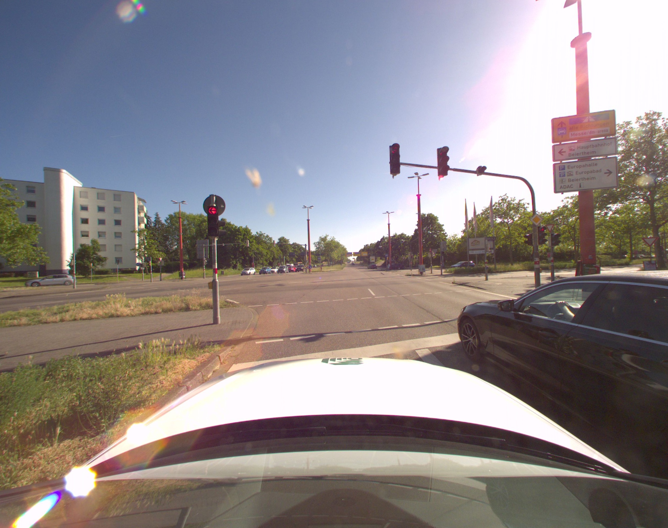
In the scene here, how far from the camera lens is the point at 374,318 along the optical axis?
23.7 ft

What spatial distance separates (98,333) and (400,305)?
8810 millimetres

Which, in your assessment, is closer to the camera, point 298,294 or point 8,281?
point 298,294

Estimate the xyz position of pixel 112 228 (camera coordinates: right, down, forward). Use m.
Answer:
(-49.77, -7.35, 55.03)

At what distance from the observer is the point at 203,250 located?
41.7 metres

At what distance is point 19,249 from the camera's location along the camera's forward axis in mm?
35702

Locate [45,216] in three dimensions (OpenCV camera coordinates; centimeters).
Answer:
(-5854, -910, 4995)

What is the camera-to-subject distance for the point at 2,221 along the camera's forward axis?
32.8 meters

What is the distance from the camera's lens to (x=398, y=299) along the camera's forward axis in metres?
10.7

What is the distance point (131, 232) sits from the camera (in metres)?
56.6

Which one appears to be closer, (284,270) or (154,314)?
(154,314)

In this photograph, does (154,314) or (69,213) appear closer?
(154,314)

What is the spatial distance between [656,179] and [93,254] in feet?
255

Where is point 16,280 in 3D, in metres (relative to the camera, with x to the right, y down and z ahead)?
(-52.25, 2.83, 40.56)

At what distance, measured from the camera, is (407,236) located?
71.8 metres

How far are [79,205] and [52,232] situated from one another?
797 centimetres

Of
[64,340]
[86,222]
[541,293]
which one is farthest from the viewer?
[86,222]

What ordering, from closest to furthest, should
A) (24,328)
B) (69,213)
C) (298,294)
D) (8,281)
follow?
(24,328) → (298,294) → (8,281) → (69,213)

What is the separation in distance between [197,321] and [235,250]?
198ft

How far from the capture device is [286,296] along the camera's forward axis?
12.6 m

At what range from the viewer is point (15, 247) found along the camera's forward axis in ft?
116

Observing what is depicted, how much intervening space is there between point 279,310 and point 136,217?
229ft

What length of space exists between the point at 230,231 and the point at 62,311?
198 ft
